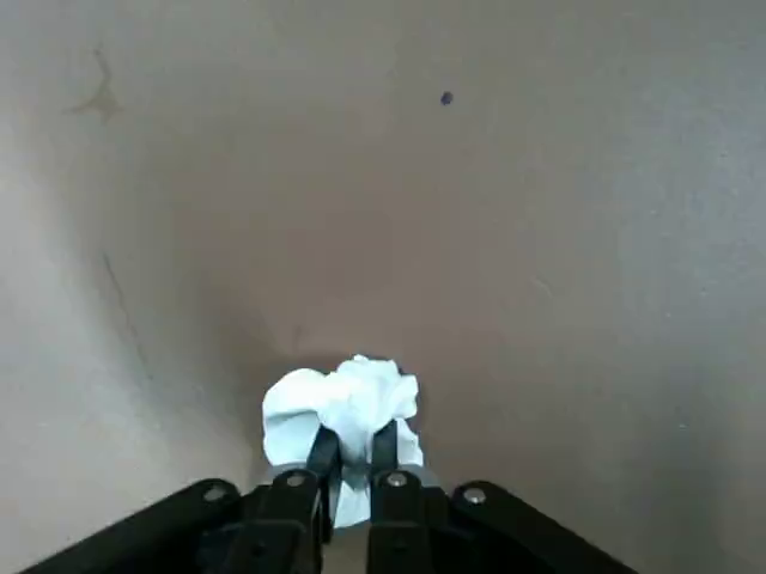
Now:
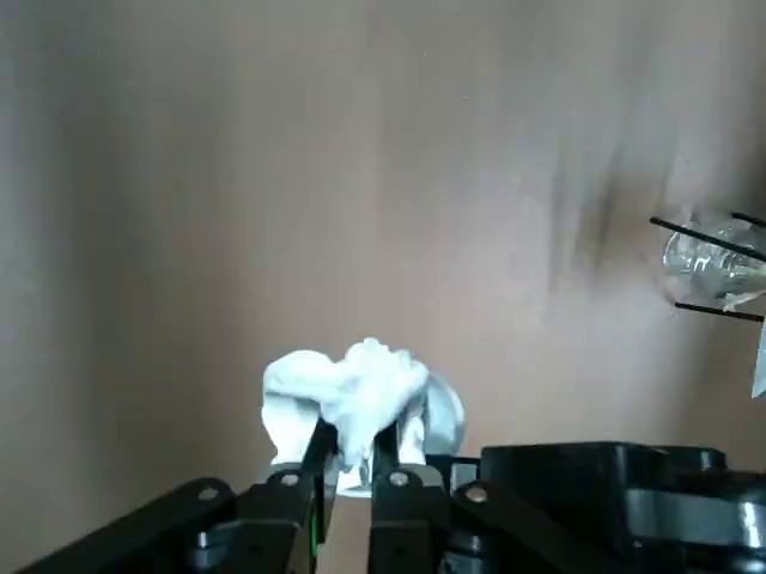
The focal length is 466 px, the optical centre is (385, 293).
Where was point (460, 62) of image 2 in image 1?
out of view
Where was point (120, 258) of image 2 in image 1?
[687, 479]
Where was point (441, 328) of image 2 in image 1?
out of view
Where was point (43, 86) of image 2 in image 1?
[616, 239]
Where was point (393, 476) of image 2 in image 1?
on the gripper
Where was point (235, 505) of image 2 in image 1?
on the gripper
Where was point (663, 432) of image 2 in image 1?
out of view
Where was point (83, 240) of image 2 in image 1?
[636, 462]
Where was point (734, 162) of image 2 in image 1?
out of view
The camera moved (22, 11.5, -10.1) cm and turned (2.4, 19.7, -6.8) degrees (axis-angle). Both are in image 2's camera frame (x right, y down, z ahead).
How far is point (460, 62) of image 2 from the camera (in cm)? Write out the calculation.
In image 1: out of view, so can't triangulate
Depth by eye ≈ 33.8 cm
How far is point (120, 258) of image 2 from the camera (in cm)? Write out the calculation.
In image 1: (687, 479)
Lens distortion: small
Without the rotation = (687, 479) rotated by (-2.4, -19.7, 6.8) degrees = (477, 497)
Shift in x = 477 - 120 = 357 px
Pixels from centre = 477 - 385 = 92 px
Depth = (focal length * move right - pixels from centre * move ahead) / shift = (466 * 22 - 92 * (-10.1)) / 357 = (10252 - (-929.2)) / 357 = 11181.2 / 357 = 31.3 cm
